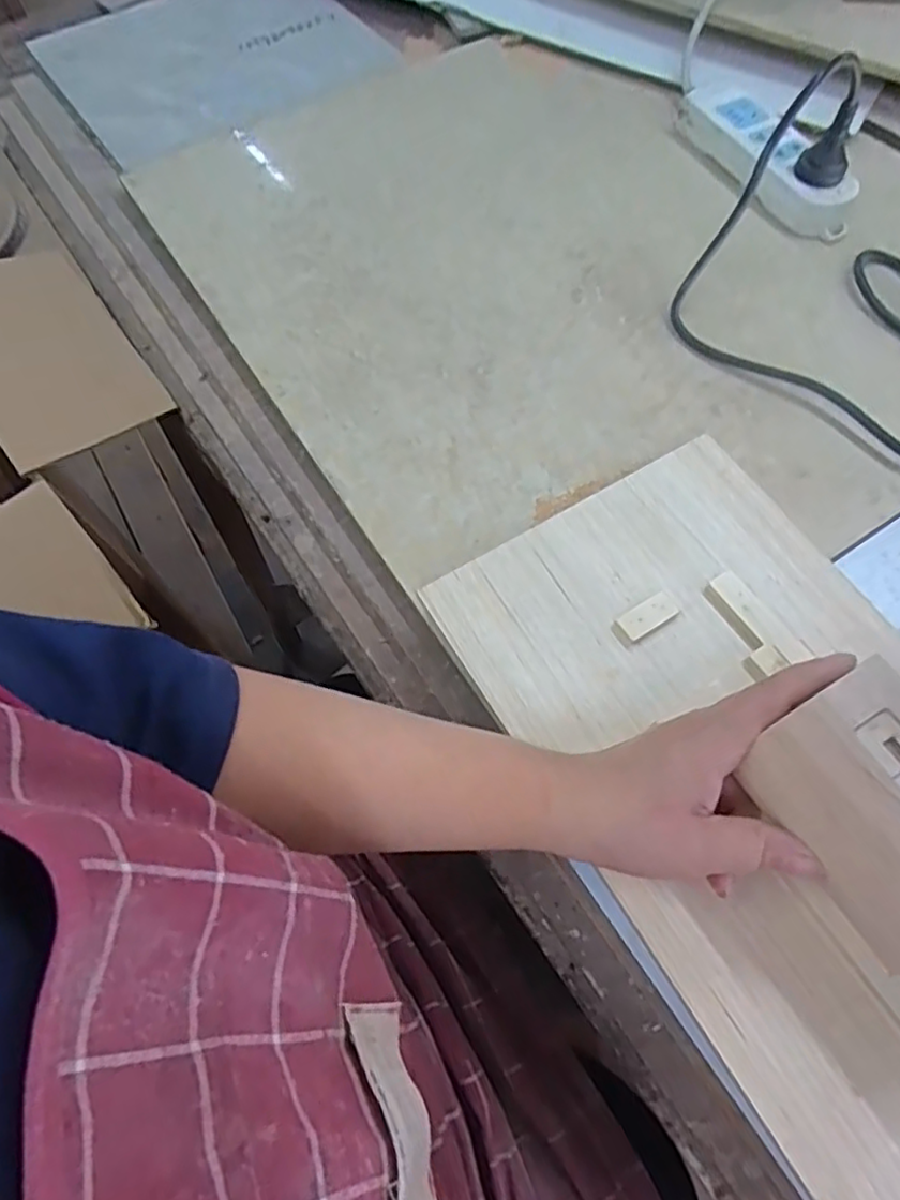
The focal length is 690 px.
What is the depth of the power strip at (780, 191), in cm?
56.0
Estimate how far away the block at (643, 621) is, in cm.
37.9
